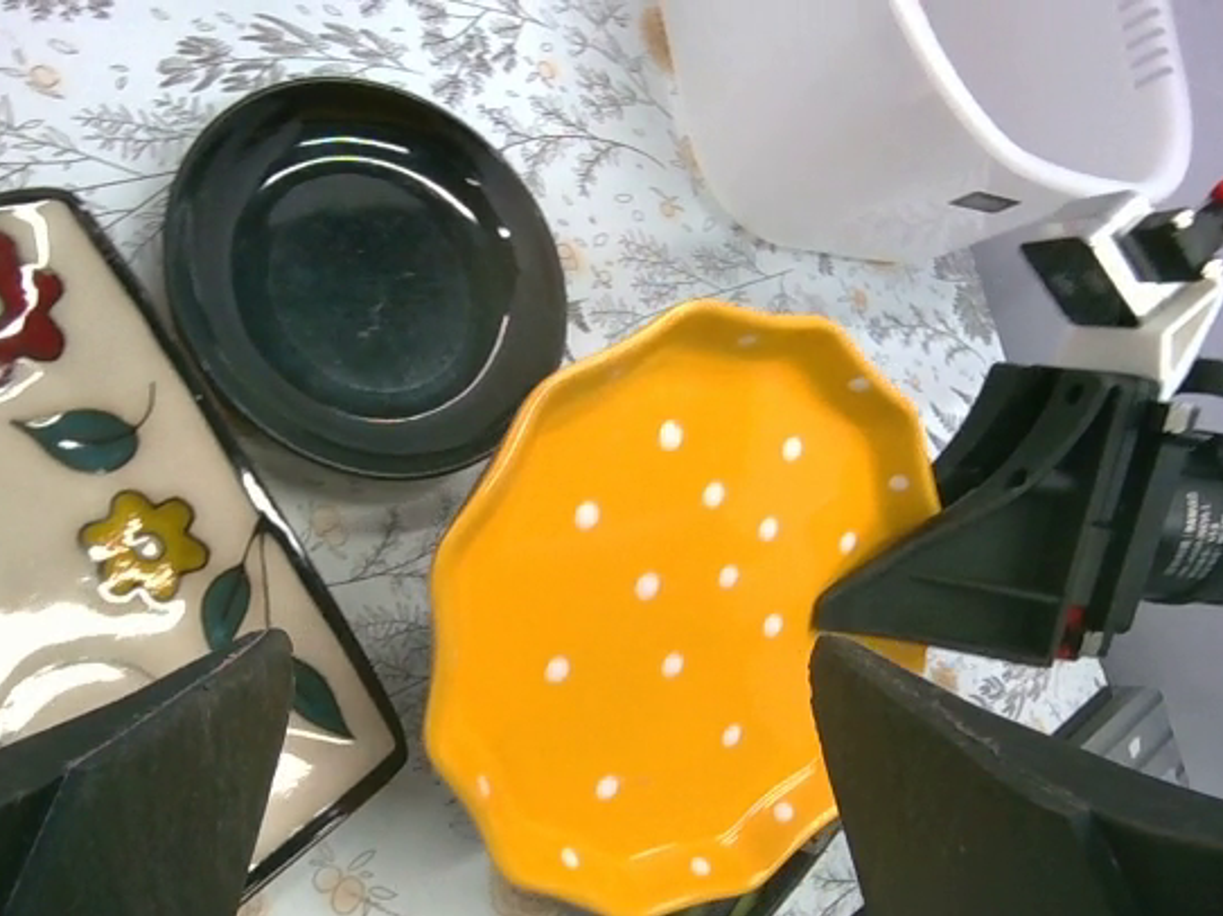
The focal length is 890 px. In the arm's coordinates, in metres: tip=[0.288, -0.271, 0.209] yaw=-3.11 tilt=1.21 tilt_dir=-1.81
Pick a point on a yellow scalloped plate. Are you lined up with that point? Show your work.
Yellow scalloped plate: at (669, 508)
Where the gripper would land if it went straight down: (231, 712)
Error right in the image ~ 0.092 m
Error up in the image ~ 0.059 m
Image right, in the arm's axes = (cos(yaw), sin(yaw)) = (cos(-3.11), sin(-3.11)) = (-1.000, -0.032)
Image up, in the arm's axes = (-sin(yaw), cos(yaw)) = (0.032, -1.000)
Move = error right * image right + error up * image up = 0.092 * (-1.000, -0.032) + 0.059 * (0.032, -1.000) = (-0.090, -0.062) m
Target = tip + move = (0.288, -0.271) + (-0.090, -0.062) = (0.198, -0.333) m
Length of the move = sqrt((-0.090)**2 + (-0.062)**2) = 0.109 m
Lined up (within 0.02 m)? 0.109 >= 0.02, so no
